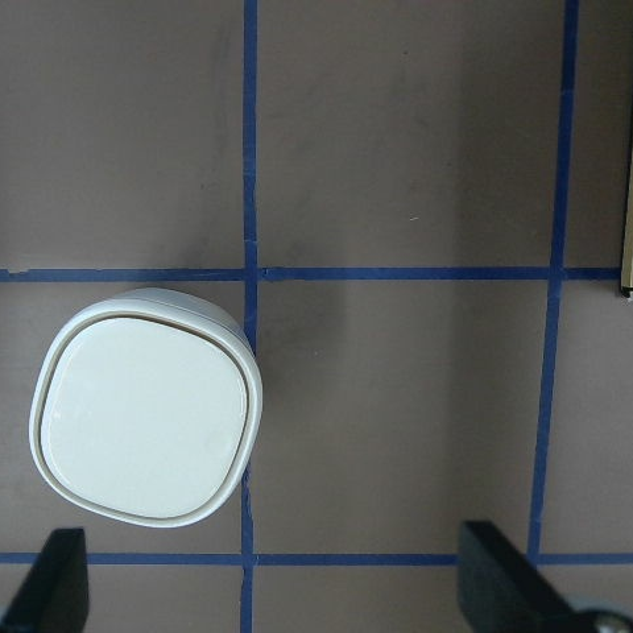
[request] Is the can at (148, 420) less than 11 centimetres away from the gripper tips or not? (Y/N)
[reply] N
